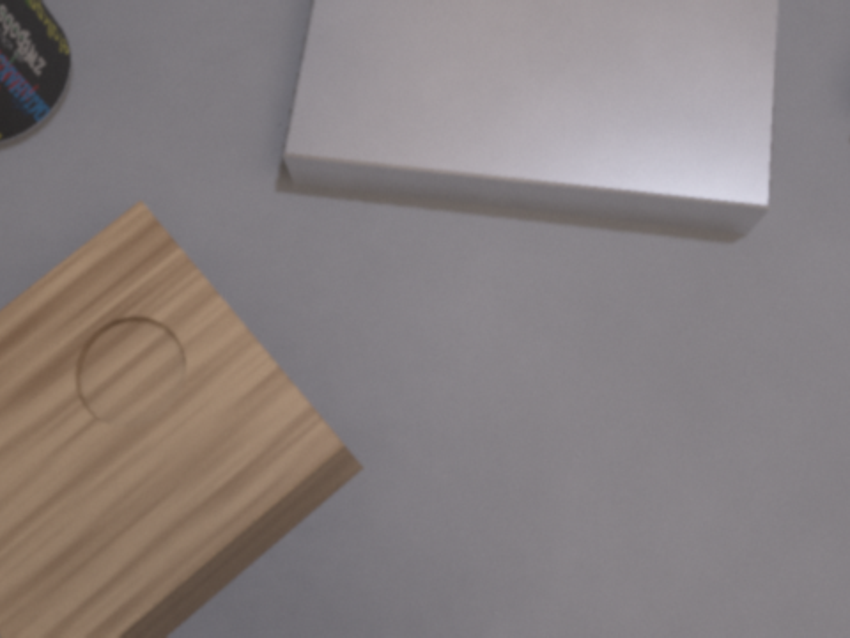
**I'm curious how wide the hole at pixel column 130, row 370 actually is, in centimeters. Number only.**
3

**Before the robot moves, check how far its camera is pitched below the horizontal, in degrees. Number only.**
74

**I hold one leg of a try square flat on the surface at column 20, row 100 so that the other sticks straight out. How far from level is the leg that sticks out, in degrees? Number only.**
0

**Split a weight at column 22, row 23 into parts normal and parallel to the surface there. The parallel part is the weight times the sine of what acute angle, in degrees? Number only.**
90

